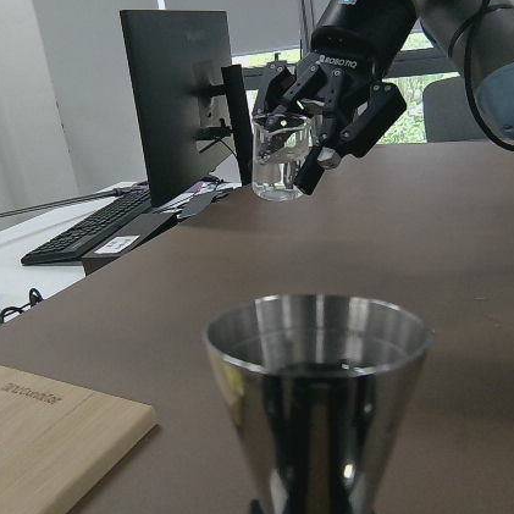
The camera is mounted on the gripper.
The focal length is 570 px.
Input: Please, the length of the cup near 281,134? Round it. Spell it out.
Output: Seven centimetres.
Input: width of the cup near 281,134? Round it. Spell it out.
Output: Four centimetres.
